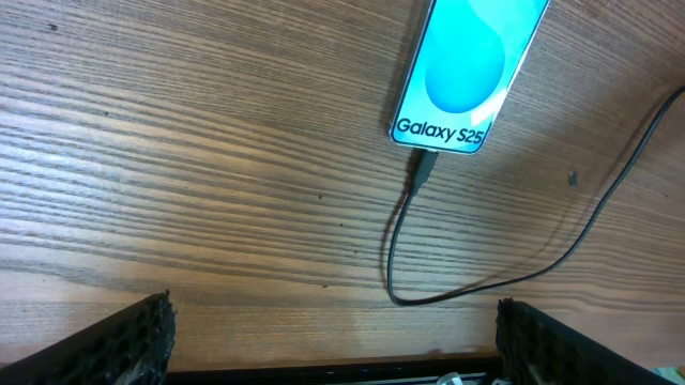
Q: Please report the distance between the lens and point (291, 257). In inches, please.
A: 10.0
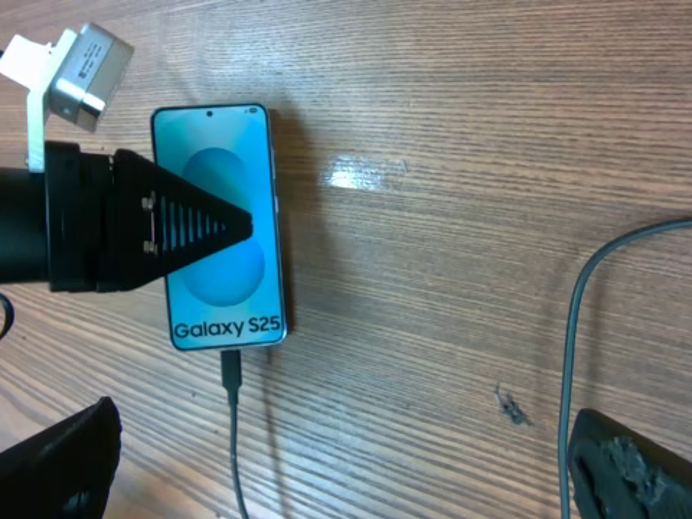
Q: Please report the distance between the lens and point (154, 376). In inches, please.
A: 13.7
